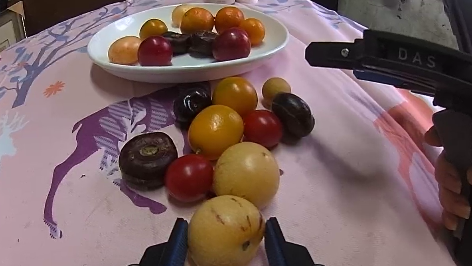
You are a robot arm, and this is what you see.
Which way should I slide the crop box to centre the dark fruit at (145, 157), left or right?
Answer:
left
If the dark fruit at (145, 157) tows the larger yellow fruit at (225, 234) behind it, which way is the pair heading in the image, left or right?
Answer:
left
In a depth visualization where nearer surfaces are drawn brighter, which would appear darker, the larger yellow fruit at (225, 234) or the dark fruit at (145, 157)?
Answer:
the dark fruit
